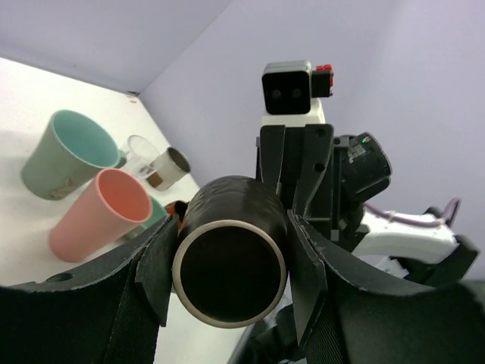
Would the right arm have the shorter reach to the teal mug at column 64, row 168, if arms stood at the photo's left and right edges?
No.

Which side of centre, left or right, is the only one the teal mug is absent from?
Right.

Drag the orange cup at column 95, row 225 horizontally toward the nearest side edge of the frame. Which of its sides is at the back, right or left?
Right.

